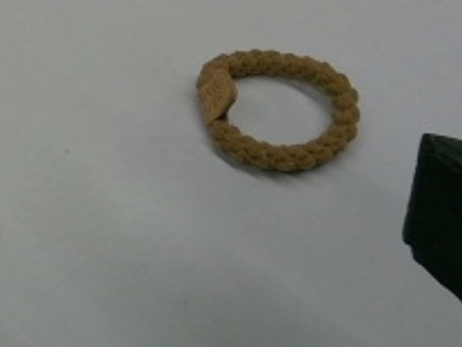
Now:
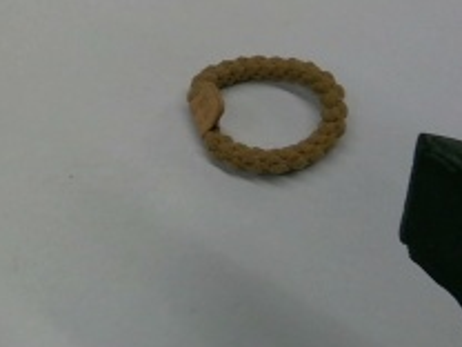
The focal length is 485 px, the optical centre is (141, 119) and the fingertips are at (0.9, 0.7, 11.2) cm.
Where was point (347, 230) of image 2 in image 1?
[351, 235]
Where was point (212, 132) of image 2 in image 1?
[219, 121]
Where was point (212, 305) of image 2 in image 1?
[205, 302]
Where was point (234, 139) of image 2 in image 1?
[242, 131]
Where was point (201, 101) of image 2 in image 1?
[211, 88]
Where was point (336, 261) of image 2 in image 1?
[337, 266]
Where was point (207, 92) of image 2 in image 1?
[219, 79]
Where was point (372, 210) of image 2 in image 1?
[377, 217]
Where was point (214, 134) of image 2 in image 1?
[221, 124]
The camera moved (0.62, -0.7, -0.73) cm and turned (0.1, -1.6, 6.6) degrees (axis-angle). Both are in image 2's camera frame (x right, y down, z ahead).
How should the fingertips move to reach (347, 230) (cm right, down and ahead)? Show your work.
Match in image 1: (351, 235)
Lens distortion: small
Corrected for the turn = (351, 235) rotated by (-0.1, 1.6, -6.6) degrees = (380, 211)
Parallax in x = 380 - 347 = 33 px
Pixels from centre = 380 - 141 = 239 px
Depth = (focal length × move right - pixels from centre × move ahead) / parallax = (485 × 0.62 - 239 × (-0.73)) / 33 = (300.7 - (-174.47)) / 33 = 475.17 / 33 = 14.4 cm
Right of the camera = (x - centre x) × depth / focal length = (347 - 141) × 14.4 / 485 = 6.1 cm
Down from the camera = (y - centre y) × depth / focal length = (230 - 119) × 14.4 / 485 = 3.3 cm
Offset = (right, down, depth) - fingertips = (6.1, 3.3, 14.4) - (0.9, 0.7, 11.2) = (5.2, 2.6, 3.2) cm
Between the fingers? no
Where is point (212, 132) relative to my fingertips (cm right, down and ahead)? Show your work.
Match in image 1: (219, 121)
Lens distortion: small
Corrected for the turn = (219, 121) rotated by (-0.1, 1.6, -6.6) degrees = (233, 112)
Parallax in x = 233 - 212 = 21 px
Pixels from centre = 233 - 141 = 92 px
Depth = (focal length × move right - pixels from centre × move ahead) / parallax = (485 × 0.62 - 92 × (-0.73)) / 21 = (300.7 - (-67.16)) / 21 = 367.86 / 21 = 17.5 cm
Right of the camera = (x - centre x) × depth / focal length = (212 - 141) × 17.5 / 485 = 2.6 cm
Down from the camera = (y - centre y) × depth / focal length = (132 - 119) × 17.5 / 485 = 0.5 cm
Offset = (right, down, depth) - fingertips = (2.6, 0.5, 17.5) - (0.9, 0.7, 11.2) = (1.7, -0.2, 6.3) cm
Between the fingers? no
